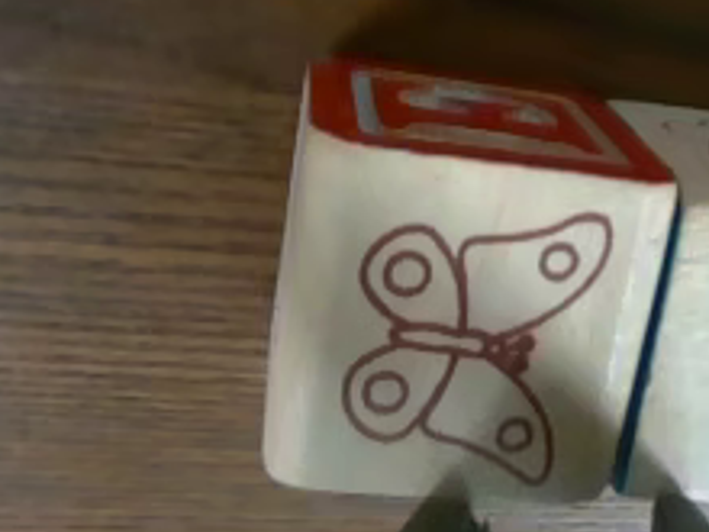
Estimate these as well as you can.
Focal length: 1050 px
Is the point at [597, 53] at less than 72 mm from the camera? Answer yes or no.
no
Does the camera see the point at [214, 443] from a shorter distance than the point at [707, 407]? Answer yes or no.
no
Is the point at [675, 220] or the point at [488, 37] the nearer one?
the point at [675, 220]
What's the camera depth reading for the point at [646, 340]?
about 86 mm
